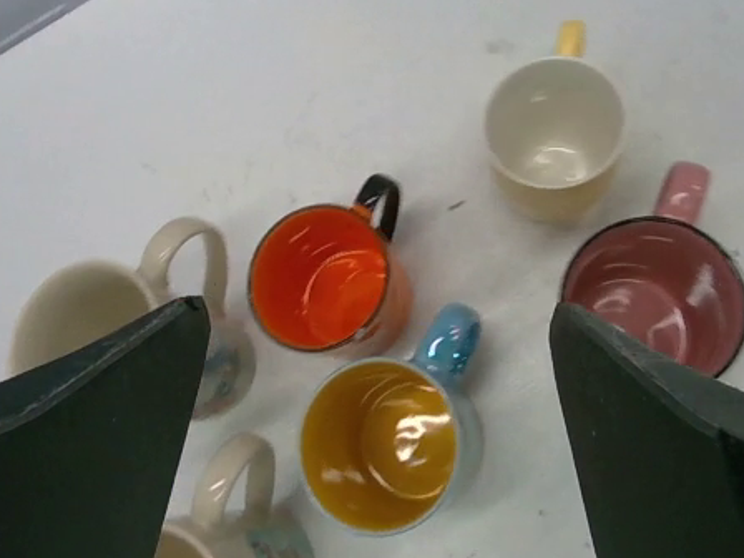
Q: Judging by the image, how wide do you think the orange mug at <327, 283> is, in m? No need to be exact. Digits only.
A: 0.09
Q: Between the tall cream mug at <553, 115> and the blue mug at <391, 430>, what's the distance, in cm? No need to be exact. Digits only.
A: 23
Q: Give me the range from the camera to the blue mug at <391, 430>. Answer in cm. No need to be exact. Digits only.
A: 42
